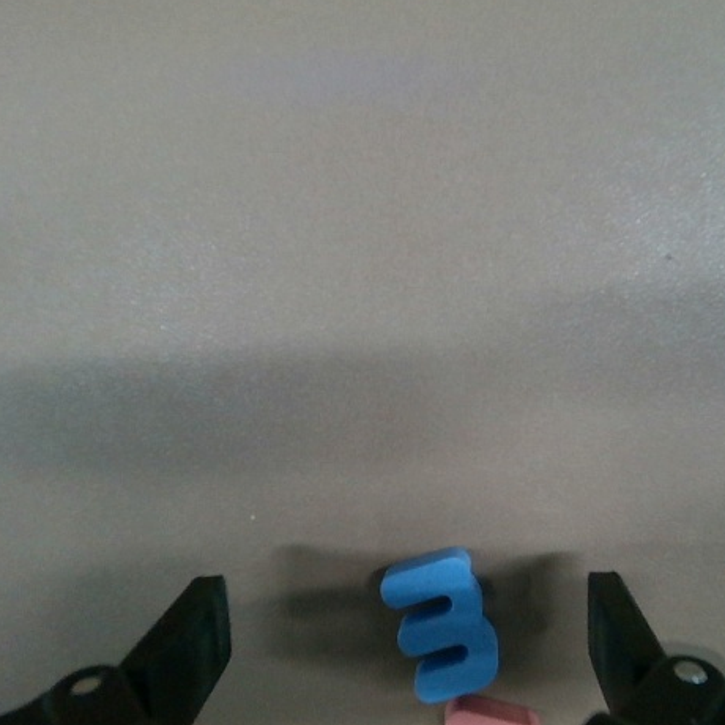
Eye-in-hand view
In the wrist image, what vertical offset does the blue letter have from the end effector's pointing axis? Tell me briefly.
Offset is 0.9 cm down.

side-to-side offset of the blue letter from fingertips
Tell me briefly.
Looks like 0.9 cm right.

